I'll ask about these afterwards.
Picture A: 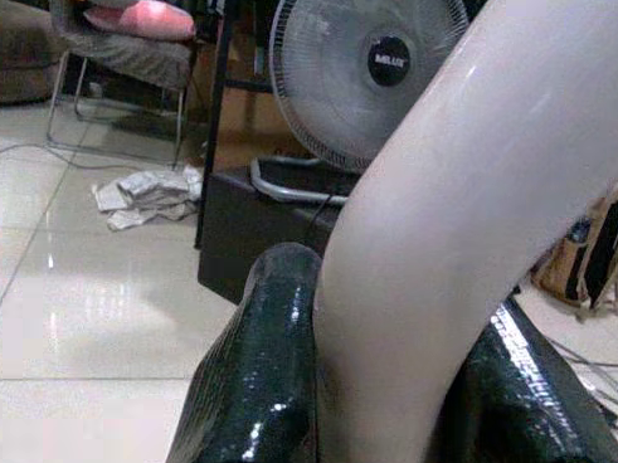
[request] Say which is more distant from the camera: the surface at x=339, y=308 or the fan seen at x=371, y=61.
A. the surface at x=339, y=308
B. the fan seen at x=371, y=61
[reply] B
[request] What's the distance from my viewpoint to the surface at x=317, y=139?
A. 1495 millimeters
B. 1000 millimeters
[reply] B
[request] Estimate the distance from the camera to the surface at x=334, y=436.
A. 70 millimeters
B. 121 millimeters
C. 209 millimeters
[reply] A
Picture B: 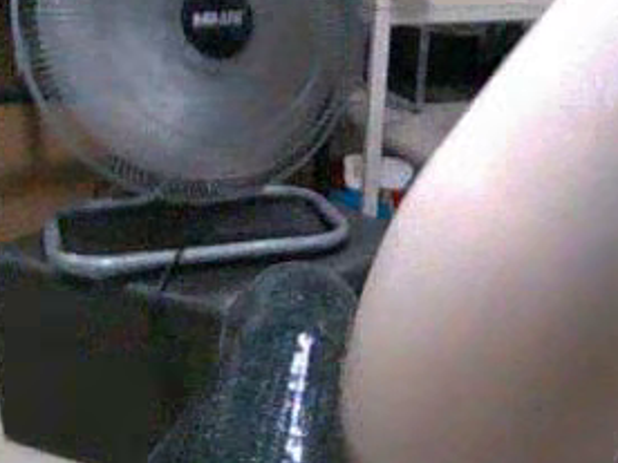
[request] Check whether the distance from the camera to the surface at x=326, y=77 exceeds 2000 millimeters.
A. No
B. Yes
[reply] A
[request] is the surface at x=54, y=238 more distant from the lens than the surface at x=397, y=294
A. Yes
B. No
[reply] A
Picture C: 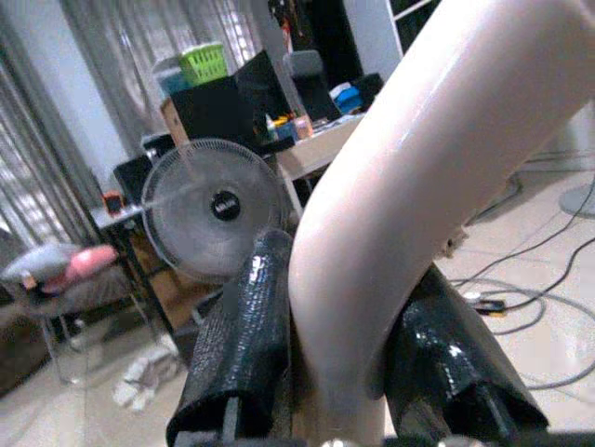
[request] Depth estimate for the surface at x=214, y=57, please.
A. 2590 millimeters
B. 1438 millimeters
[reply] B
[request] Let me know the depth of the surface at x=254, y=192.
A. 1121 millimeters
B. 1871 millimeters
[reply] A
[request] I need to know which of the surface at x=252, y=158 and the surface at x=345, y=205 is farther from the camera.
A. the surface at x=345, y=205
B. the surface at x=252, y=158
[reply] B
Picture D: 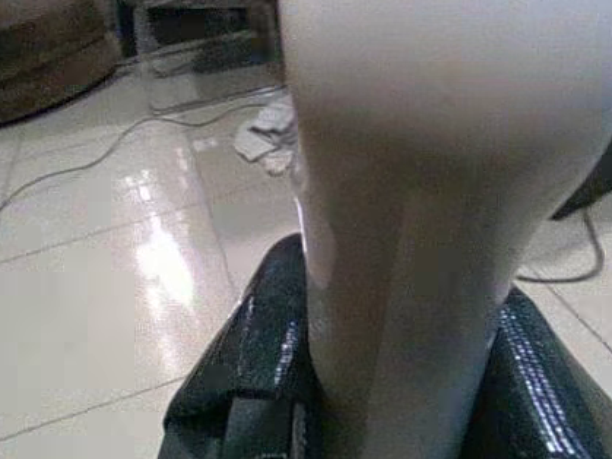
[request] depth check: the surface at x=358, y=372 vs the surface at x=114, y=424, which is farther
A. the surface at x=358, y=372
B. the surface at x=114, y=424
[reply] B
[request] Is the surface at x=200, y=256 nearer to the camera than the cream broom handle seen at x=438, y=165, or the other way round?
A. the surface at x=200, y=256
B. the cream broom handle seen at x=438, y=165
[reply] B
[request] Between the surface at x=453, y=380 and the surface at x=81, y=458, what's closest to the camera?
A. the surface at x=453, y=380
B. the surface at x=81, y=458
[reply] A
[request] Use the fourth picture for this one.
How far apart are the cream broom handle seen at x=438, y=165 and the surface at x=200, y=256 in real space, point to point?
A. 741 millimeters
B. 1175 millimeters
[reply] B
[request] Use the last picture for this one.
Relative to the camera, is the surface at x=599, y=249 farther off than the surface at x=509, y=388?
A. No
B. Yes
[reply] B
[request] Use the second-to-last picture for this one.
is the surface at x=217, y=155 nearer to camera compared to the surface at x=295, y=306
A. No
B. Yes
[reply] A
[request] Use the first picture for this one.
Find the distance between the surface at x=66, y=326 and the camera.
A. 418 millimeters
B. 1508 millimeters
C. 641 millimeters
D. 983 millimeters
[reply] D
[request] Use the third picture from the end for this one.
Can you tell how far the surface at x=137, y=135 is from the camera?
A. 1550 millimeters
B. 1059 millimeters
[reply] B
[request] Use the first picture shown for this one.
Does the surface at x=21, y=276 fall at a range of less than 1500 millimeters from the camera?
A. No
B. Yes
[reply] B
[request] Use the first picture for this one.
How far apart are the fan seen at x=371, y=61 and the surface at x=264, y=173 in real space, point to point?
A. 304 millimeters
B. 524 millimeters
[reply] A
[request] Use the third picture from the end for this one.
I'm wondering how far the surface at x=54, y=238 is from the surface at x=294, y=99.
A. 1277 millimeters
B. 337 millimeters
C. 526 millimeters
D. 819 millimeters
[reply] B
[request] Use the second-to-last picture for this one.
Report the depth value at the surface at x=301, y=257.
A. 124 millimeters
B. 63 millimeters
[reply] B
